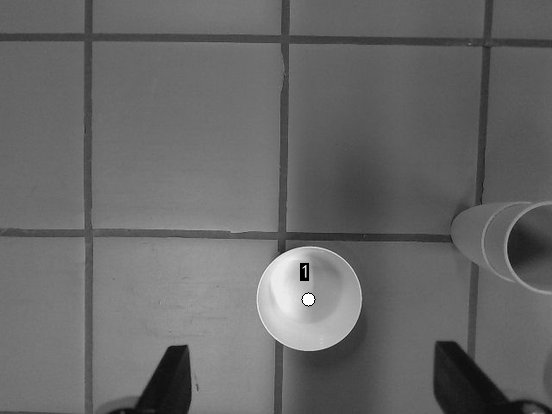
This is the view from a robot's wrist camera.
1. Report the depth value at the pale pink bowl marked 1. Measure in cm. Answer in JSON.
{"estimate_cm": 48.5}
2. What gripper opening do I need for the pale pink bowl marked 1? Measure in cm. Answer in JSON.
{"estimate_cm": 11.8}
